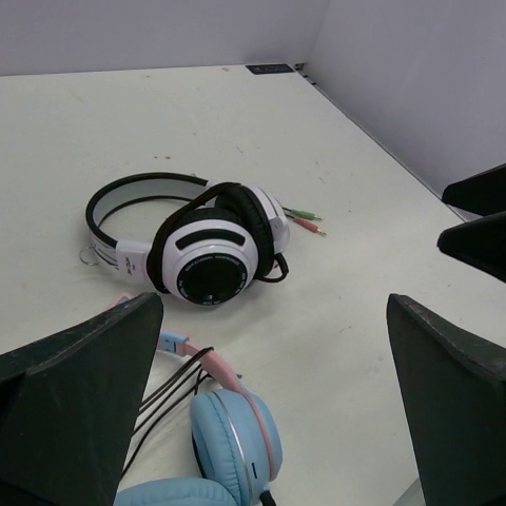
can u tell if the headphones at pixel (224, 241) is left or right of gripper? Left.
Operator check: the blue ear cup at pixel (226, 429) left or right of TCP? Left.
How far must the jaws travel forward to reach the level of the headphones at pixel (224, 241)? ~16.7 cm.
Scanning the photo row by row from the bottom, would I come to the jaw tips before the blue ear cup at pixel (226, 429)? No.
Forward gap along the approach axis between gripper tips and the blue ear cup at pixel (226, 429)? ~0.6 cm.
